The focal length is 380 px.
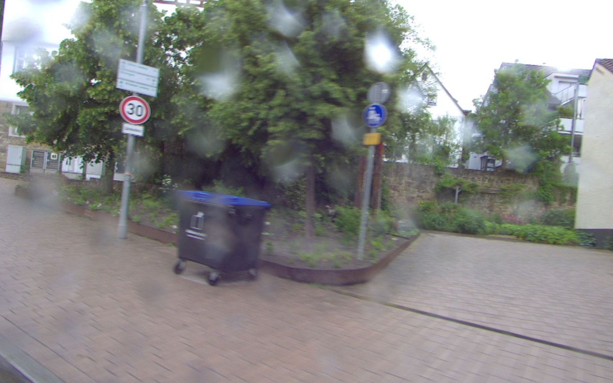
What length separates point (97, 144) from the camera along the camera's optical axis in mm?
14844

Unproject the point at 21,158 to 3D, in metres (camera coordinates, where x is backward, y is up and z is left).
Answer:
(-20.77, 1.66, 15.20)

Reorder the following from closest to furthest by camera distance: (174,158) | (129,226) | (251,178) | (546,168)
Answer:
(129,226) → (174,158) → (251,178) → (546,168)

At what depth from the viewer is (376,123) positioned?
274 inches

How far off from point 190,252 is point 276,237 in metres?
3.26

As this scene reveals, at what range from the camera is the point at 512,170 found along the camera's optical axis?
31088 millimetres

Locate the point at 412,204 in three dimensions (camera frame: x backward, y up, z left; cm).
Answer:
(-2926, -97, -818)

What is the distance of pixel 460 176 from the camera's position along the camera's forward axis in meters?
29.0

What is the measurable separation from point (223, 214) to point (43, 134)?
11.1 meters

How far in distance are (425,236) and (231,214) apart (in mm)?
11224

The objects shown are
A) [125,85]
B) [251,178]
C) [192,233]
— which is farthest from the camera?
[251,178]

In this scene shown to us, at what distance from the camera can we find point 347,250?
8.26 metres

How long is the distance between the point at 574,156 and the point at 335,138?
32023mm

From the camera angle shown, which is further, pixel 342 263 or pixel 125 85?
pixel 125 85

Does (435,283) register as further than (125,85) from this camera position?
No

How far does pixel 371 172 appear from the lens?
20.0m

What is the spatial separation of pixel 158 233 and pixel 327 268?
4.35m

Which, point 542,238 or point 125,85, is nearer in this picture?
point 125,85

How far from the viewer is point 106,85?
12.2 metres

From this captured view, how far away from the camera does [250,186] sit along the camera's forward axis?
65.1 feet

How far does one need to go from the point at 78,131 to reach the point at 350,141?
32.7ft

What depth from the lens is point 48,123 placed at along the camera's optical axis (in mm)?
12336

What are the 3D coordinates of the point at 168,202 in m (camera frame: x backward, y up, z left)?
(-14.30, -0.38, 5.12)
